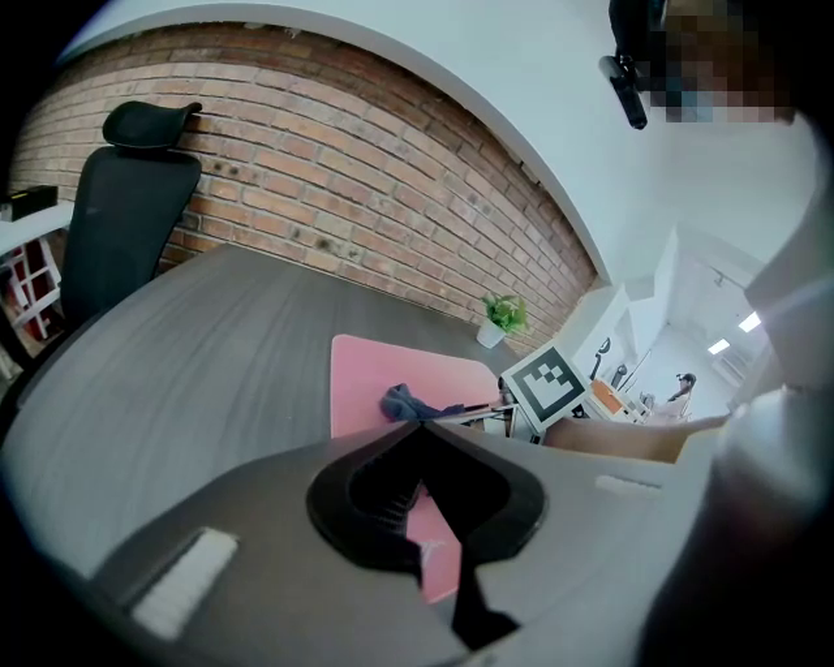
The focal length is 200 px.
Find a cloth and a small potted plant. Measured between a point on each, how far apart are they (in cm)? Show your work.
Cloth: pixel (398, 404), depth ≈ 22.3 cm
Small potted plant: pixel (504, 312), depth ≈ 68.7 cm
Offset in the image plane ≈ 37.6 cm
Depth offset = 68.7 − 22.3 = 46.4 cm
Straight-line distance = √(offset in the image plane² + depth offset²) = √(37.6² + 46.4²) = 59.7 cm
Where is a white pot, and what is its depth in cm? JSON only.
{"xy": [490, 334], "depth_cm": 70.1}
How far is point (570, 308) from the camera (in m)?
1.131
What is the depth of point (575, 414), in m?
0.165
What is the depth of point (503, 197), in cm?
62.2
